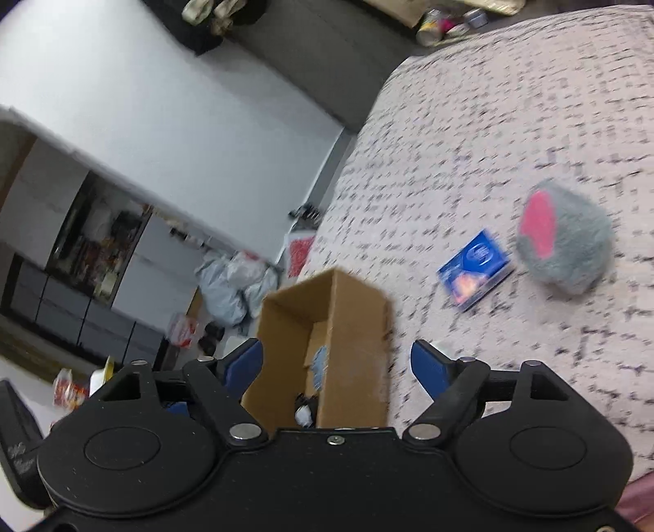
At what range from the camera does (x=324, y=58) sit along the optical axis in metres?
1.224

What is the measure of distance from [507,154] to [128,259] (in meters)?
2.553

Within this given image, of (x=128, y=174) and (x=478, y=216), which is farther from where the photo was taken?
(x=128, y=174)

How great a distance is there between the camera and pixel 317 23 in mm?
1017

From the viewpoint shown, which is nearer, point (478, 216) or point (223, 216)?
point (478, 216)

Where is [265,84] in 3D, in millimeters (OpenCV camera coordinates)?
(-373, -985, 1381)

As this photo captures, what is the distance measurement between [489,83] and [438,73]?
0.152 m

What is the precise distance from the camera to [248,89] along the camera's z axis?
1329mm

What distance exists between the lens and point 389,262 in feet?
1.339

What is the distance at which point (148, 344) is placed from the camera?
254.5 centimetres

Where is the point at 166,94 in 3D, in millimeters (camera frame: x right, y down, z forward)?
(-785, -811, 1082)

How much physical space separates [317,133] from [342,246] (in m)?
1.339

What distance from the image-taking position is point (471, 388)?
0.073 m

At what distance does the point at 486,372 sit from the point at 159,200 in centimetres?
143.7

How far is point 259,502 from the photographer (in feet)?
0.122

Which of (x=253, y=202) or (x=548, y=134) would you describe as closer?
(x=548, y=134)

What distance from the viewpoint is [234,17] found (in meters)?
0.911

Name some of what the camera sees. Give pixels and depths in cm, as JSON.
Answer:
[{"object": "blue packet", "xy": [474, 269], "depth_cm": 27.8}, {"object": "cardboard box", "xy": [348, 327], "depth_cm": 30.2}, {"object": "bed", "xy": [469, 135], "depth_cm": 37.4}]
